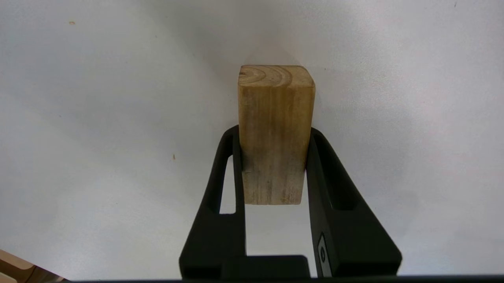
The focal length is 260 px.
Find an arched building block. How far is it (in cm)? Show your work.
Location: (275, 134)
Edges: (239, 135), (310, 135)
Apparent size = 310 - 239 = 71 px
Real size ~ 2.8 cm
Distance from the camera = focal length * real size / apparent size = 260 * 2.8 / 71 = 10.3 cm
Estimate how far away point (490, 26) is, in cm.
10.9
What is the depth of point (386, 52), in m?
0.115
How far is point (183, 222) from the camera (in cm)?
17.6
